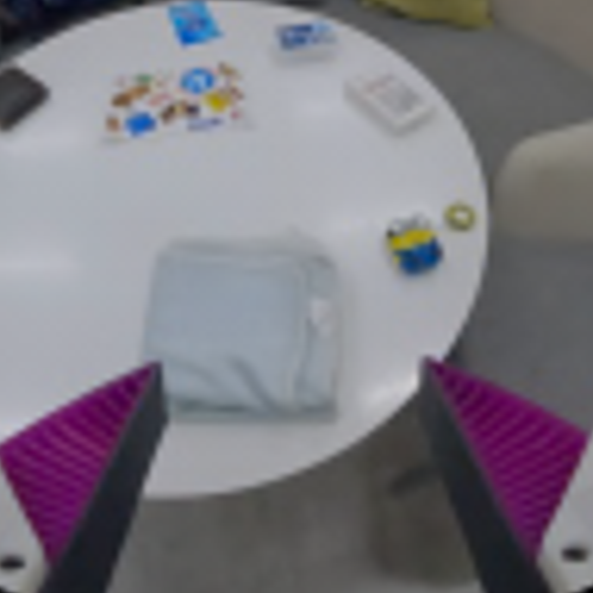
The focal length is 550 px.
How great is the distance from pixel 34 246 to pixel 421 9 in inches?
44.66

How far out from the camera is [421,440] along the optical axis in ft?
4.034

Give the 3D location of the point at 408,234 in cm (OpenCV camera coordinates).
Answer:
(12.8, -6.8, 61.0)

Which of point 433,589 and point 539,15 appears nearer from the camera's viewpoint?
point 433,589

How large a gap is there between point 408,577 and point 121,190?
3.226ft

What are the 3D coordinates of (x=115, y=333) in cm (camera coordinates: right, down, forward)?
(-19.3, 4.7, 56.8)

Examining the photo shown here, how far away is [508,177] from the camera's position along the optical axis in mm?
820

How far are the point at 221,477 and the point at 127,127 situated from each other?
492 mm

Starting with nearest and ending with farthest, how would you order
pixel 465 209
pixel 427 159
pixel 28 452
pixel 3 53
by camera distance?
1. pixel 28 452
2. pixel 465 209
3. pixel 427 159
4. pixel 3 53

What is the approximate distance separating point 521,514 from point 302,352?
0.464m

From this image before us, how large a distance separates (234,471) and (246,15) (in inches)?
29.15

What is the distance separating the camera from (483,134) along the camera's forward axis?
106.2 cm

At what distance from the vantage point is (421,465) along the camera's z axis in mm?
1200

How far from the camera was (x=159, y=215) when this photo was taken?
0.647 meters

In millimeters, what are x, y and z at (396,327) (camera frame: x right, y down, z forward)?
(106, 36, 583)

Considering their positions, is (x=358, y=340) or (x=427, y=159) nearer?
(x=358, y=340)

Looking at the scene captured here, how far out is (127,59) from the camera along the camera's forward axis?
31.37 inches

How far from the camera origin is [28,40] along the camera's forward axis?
3.866ft

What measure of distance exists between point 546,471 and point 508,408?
0.029 m

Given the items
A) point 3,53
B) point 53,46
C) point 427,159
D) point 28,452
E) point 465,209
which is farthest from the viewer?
point 3,53

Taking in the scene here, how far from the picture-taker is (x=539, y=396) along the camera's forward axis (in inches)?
29.44

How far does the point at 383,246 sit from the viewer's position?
2.079 feet

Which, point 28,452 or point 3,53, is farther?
point 3,53
